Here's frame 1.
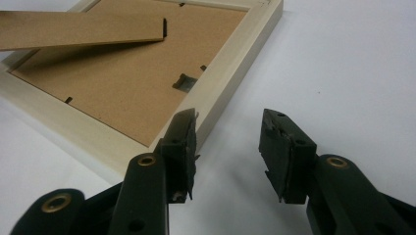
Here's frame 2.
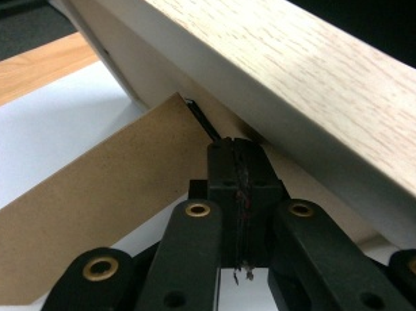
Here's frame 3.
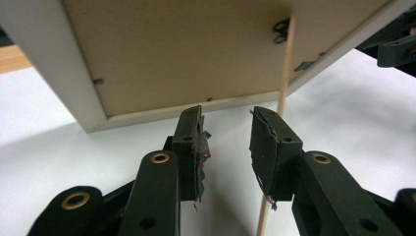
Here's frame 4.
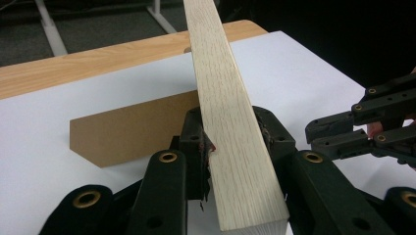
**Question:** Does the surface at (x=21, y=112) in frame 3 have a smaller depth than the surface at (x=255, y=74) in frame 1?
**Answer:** no

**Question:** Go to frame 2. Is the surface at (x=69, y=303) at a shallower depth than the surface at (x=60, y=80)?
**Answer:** yes

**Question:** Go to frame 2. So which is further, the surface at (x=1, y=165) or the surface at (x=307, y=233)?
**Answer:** the surface at (x=1, y=165)

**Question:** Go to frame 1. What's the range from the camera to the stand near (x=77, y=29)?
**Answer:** approx. 195 mm

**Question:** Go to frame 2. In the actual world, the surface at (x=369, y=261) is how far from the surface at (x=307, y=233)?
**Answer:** approx. 13 mm

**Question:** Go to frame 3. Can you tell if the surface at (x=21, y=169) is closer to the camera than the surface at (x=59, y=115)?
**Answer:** yes

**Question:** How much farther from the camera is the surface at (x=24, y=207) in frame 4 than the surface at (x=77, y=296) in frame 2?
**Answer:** 152 mm

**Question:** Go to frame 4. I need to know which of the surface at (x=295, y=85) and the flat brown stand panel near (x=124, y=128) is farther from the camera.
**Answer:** the surface at (x=295, y=85)

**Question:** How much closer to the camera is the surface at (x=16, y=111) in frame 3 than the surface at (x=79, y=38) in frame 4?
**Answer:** 1178 mm

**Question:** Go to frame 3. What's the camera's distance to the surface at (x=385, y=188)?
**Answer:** approx. 224 mm

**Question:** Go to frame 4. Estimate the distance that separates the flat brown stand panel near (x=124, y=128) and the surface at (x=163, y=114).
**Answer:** approx. 47 mm

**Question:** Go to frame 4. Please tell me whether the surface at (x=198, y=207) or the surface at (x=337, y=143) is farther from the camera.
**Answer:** the surface at (x=198, y=207)

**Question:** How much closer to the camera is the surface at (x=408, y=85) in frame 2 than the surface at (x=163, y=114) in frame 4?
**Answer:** 167 mm

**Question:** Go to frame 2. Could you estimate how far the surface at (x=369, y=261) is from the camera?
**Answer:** approx. 56 mm

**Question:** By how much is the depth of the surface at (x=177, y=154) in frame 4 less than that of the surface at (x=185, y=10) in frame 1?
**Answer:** 148 mm

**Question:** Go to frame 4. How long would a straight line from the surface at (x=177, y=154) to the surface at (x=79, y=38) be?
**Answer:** approx. 1655 mm

